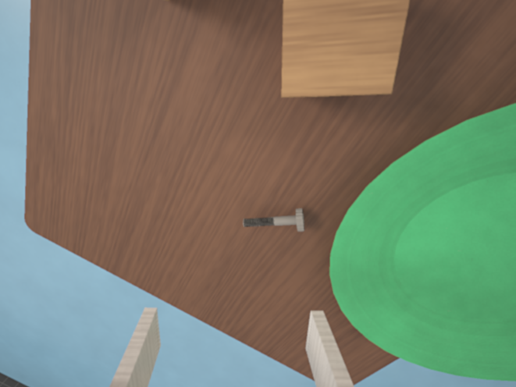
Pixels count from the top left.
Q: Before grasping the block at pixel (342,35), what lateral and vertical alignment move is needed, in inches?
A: Move the gripper 1.5 in to the right and 3.9 in up.
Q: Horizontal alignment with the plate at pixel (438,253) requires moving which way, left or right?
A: Right, as far as I can tell.
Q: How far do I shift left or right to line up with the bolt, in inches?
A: Close to 1.1 in to the right.
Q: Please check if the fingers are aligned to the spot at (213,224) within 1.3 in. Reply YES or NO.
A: YES
